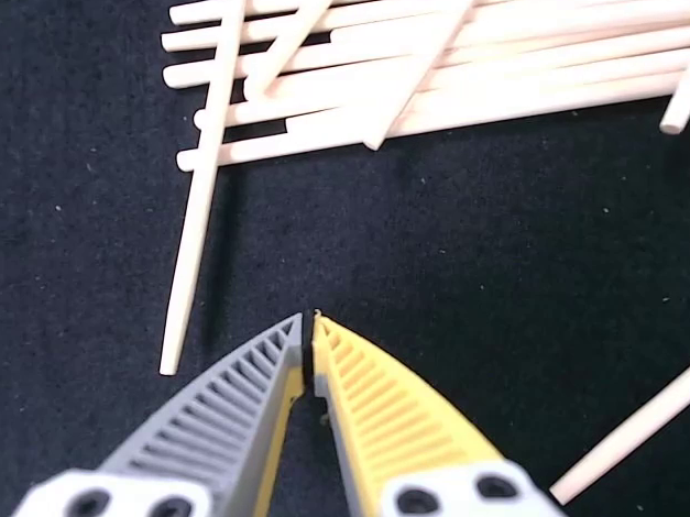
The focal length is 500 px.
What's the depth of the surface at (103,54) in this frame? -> The surface at (103,54) sits about 144 mm away.
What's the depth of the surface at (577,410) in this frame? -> The surface at (577,410) sits about 131 mm away.
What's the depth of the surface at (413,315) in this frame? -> The surface at (413,315) sits about 134 mm away.
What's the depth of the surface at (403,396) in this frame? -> The surface at (403,396) sits about 98 mm away.
